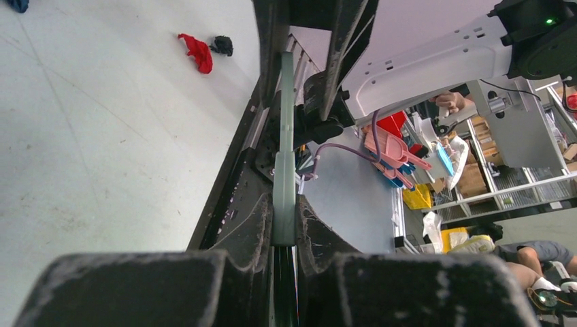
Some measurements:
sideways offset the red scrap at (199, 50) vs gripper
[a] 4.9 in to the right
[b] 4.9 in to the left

[b] 4.9 in to the left

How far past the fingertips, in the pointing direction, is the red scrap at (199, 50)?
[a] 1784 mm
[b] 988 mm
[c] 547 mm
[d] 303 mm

[d] 303 mm

